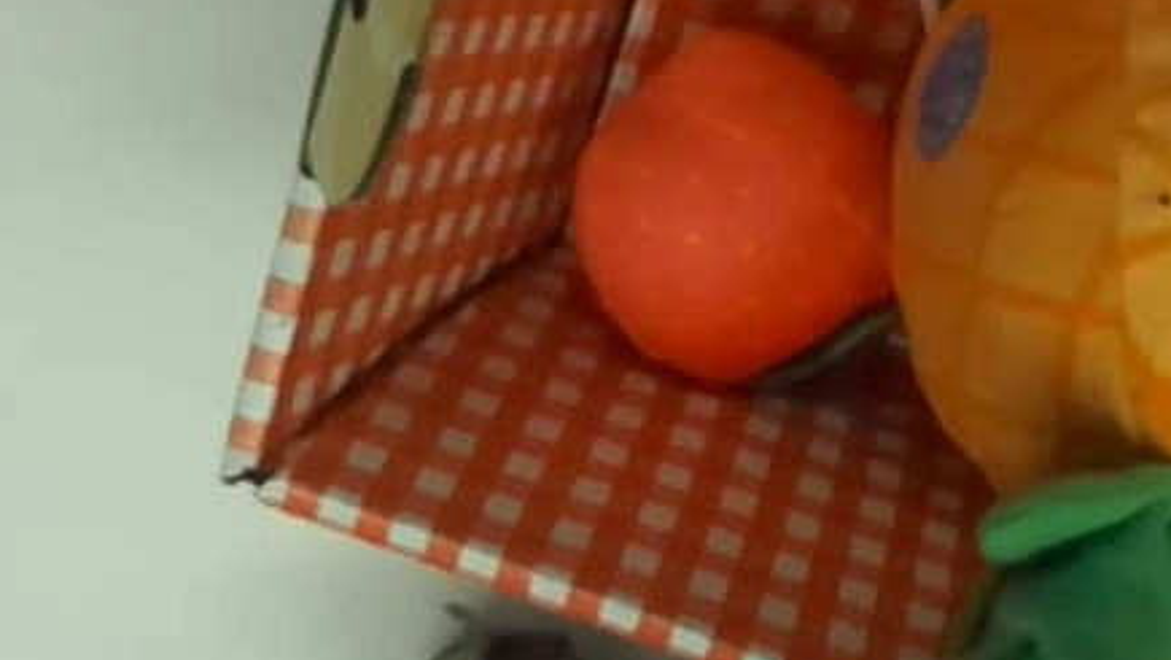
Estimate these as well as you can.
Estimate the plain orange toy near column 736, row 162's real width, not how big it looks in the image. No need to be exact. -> 2in
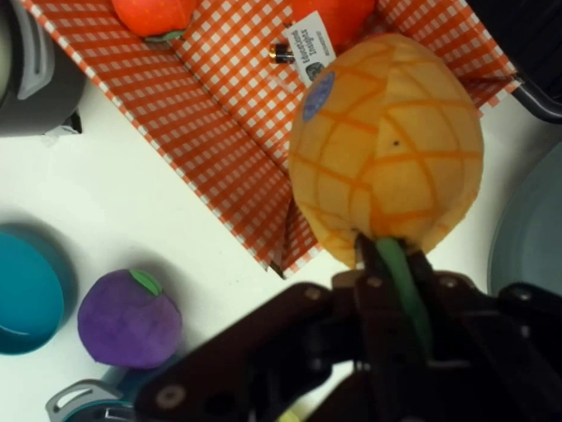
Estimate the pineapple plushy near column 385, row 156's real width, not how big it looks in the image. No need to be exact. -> 3in
